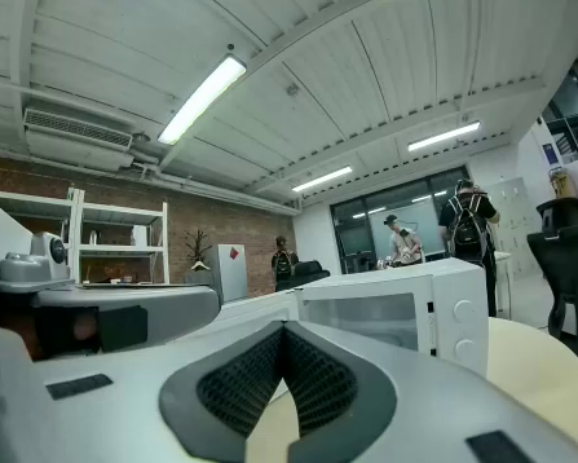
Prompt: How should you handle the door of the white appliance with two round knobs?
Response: Pull it gently, without forcing it.

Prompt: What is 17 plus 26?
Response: 43

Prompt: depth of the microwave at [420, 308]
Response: 0.35 m

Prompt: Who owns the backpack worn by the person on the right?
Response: I can't tell that from a photo.

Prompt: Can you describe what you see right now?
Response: I see an indoor room with a white ceiling, bright strip lights, a brick wall with white shelves, a white appliance in front of my gripper, and a few people in the background.

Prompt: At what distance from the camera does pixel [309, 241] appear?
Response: 4.89 m

